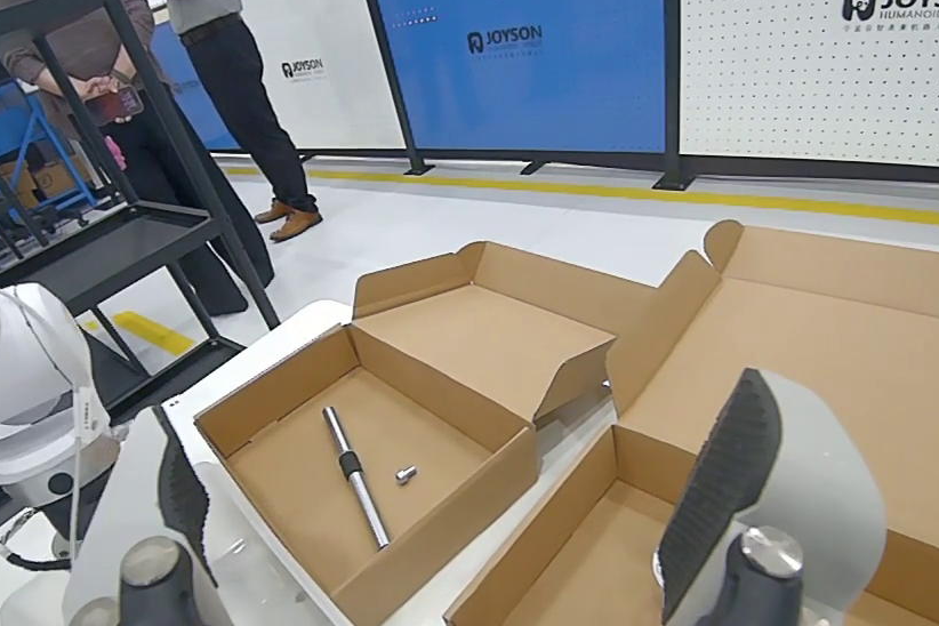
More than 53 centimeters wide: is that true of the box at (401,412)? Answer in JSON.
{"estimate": false}
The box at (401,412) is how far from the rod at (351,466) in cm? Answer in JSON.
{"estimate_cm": 8.6}
